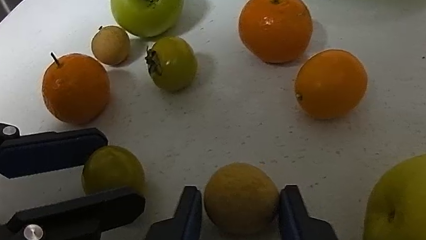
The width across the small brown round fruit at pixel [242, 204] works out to 1.1 inches.
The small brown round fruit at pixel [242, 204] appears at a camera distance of 4.3 inches.
